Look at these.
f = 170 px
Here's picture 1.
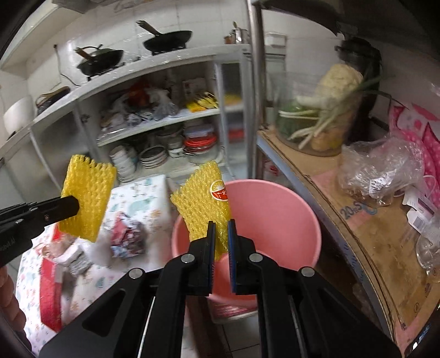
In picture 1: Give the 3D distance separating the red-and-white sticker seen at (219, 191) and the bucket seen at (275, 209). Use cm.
around 21.8 centimeters
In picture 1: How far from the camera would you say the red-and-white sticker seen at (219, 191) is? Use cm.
around 13.2 centimeters
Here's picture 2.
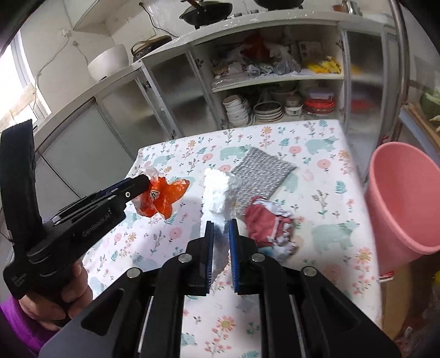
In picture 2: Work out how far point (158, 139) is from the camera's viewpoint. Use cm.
around 104.9 centimeters
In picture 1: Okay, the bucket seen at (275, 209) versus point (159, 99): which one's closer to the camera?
the bucket seen at (275, 209)
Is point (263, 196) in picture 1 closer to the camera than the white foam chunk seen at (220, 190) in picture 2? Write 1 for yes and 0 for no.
0
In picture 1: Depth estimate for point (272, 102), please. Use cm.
around 39.3 centimeters
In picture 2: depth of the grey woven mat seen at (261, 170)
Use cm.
around 26.9 centimeters
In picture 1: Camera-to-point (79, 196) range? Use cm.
around 11.1 centimeters
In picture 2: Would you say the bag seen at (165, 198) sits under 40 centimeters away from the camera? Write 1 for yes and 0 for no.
1
